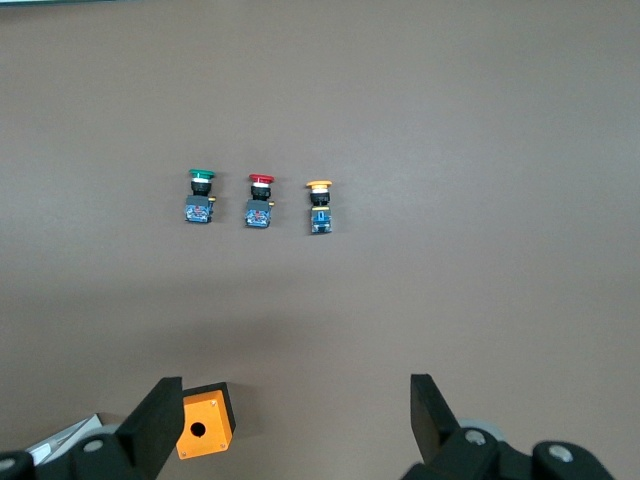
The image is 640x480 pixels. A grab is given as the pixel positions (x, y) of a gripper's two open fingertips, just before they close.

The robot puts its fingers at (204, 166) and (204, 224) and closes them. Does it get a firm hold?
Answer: Yes

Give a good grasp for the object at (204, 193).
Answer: [[186, 194], [223, 198]]

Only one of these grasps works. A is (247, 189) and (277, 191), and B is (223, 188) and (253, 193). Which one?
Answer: A

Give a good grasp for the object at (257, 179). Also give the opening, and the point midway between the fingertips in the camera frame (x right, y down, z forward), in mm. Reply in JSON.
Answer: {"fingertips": [[243, 199], [278, 202]], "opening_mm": 52, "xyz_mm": [-94, -62, 591]}

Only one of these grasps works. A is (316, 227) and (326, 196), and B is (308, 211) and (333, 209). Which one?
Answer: B

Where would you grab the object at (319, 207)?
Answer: [[304, 207], [335, 207]]

